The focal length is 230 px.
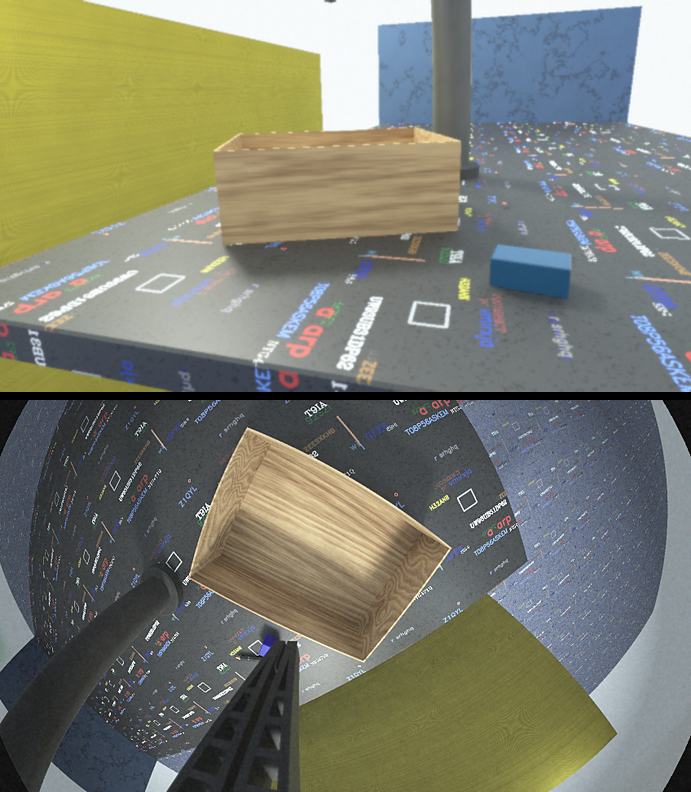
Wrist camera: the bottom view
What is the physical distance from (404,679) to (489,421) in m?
1.15

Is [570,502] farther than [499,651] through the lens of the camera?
Yes

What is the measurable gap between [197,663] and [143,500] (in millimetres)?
318

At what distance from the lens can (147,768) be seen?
630mm

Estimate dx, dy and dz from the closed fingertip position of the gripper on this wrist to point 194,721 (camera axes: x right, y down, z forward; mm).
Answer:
(-406, 334, 398)

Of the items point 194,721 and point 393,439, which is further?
point 194,721

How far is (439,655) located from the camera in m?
0.66

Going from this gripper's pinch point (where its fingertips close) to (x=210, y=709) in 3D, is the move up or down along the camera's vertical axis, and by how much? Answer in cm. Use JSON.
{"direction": "down", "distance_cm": 25.8}

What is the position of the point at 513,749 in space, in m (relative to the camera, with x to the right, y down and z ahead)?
(0.347, 0.315, 0.314)

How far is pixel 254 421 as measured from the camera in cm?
22.0

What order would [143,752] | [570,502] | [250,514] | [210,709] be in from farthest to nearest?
[570,502]
[143,752]
[210,709]
[250,514]

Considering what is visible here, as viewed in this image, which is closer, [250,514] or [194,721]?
[250,514]

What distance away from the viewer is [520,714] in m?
0.36

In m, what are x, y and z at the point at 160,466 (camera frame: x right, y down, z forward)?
(-0.274, -0.191, 0.227)

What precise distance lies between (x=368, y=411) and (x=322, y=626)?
28.3 centimetres

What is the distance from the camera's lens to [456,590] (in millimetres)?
341

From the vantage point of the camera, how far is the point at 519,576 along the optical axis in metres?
1.05

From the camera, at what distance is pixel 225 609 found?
0.34 meters

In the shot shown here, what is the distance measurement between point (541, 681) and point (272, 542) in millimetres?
613

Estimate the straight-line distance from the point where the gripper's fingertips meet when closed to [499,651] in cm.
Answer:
62.1

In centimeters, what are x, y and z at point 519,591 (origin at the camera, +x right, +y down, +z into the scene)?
(101.9, -2.1, 109.3)

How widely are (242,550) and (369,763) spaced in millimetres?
593

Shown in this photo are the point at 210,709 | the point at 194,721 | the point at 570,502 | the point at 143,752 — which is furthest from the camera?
the point at 570,502

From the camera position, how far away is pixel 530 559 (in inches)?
39.42

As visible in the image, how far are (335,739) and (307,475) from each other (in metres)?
0.72

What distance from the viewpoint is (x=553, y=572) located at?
1.05 m

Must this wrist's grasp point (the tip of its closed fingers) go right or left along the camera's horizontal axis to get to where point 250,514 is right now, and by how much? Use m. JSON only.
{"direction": "left", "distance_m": 0.101}
